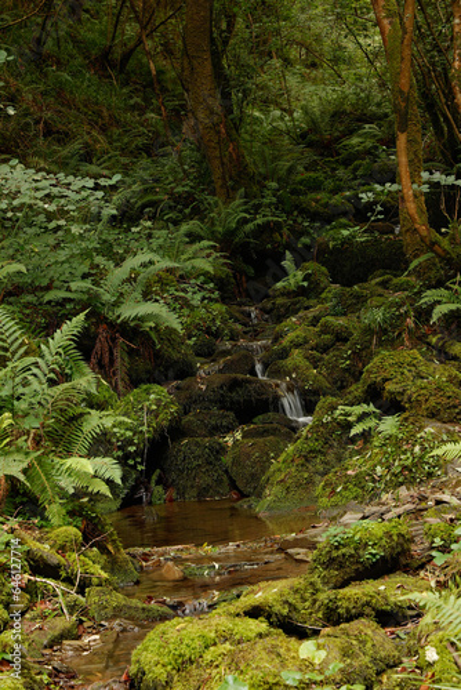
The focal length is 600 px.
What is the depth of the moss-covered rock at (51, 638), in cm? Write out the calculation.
Edges: (27, 647), (77, 622)
Real size ≈ 26.9 cm
Apparent size = √((77 − 27)² + (647 − 622)²) = 56 px
Distance from the camera = focal length × real size ÷ apparent size = 600 × 26.9 ÷ 56 = 288.2 cm
